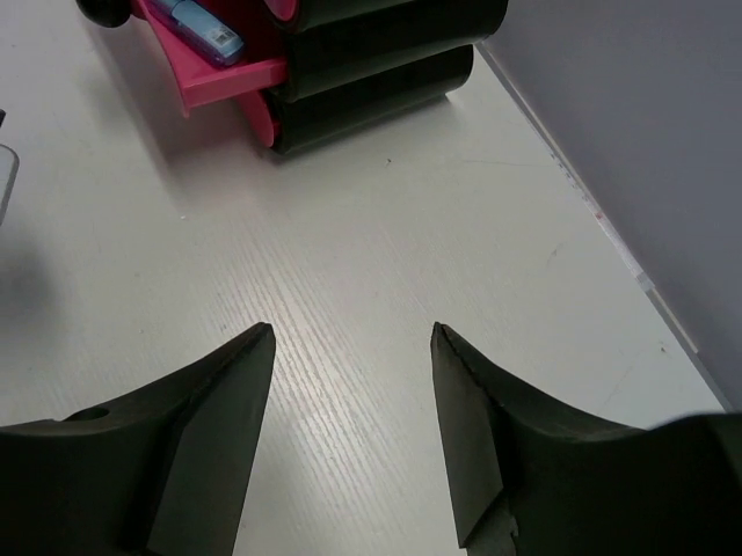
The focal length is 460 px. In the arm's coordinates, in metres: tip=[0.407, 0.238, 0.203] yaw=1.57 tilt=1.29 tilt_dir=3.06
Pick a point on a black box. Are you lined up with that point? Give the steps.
Black box: at (383, 58)
Spot straight below the gripper: (291, 406)
Offset right in the picture ~ 0.036 m
Offset up in the picture ~ 0.228 m
Picture right, in the arm's axes = (cos(yaw), sin(yaw)) = (cos(1.57), sin(1.57)) = (0.001, 1.000)
Picture up, in the arm's axes = (-sin(yaw), cos(yaw)) = (-1.000, 0.001)
Move = offset right * picture right + offset up * picture up = 0.036 * (0.001, 1.000) + 0.228 * (-1.000, 0.001) = (-0.228, 0.036) m
Target = tip + move = (0.407, 0.238) + (-0.228, 0.036) = (0.179, 0.274) m
Length of the move = sqrt((-0.228)**2 + 0.036**2) = 0.231 m
Lined up (within 0.02 m)? 0.231 >= 0.02, so no
